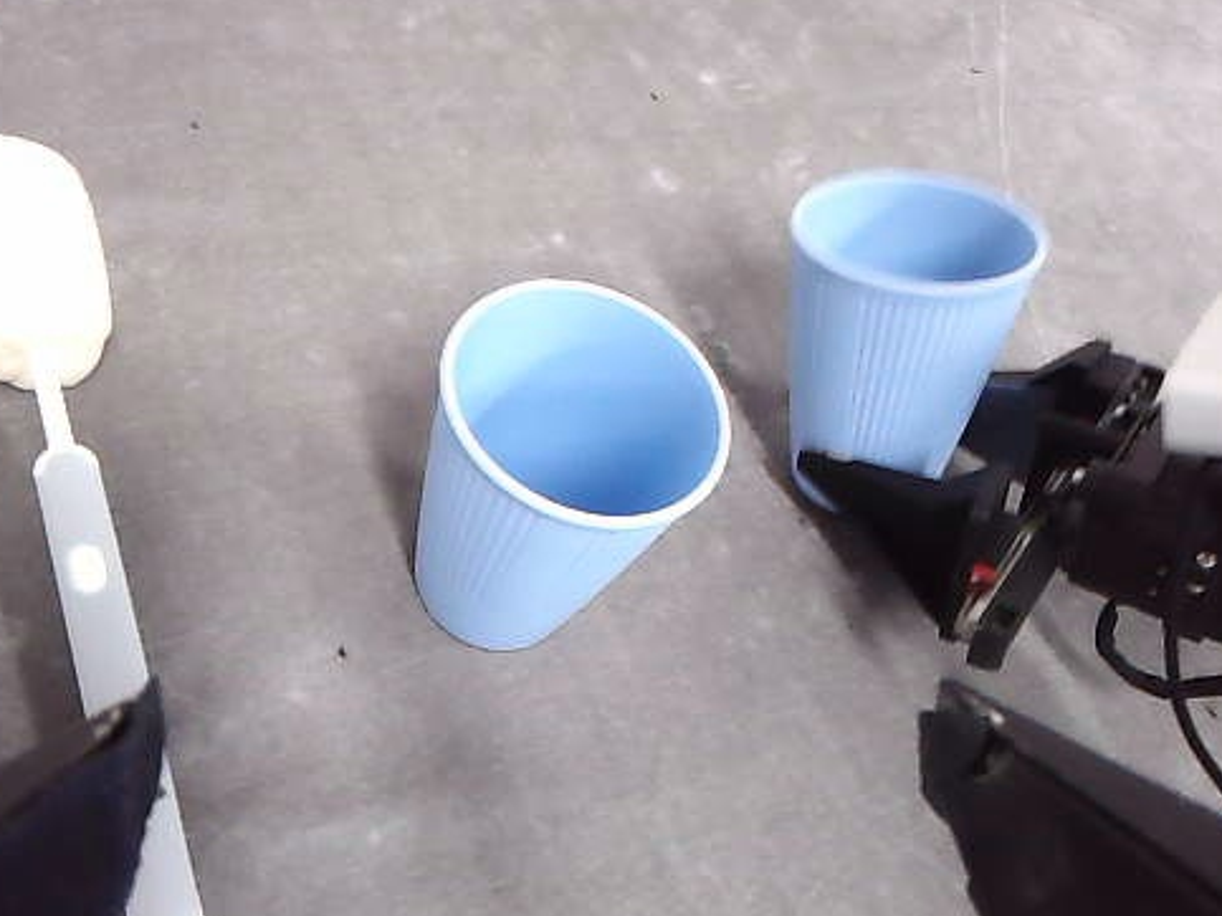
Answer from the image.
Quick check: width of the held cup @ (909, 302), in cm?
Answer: 7.4
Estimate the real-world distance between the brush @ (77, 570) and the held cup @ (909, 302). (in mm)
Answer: 268
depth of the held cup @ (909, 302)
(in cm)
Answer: 36.7
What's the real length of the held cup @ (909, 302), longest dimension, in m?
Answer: 0.109
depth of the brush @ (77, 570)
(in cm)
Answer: 33.8
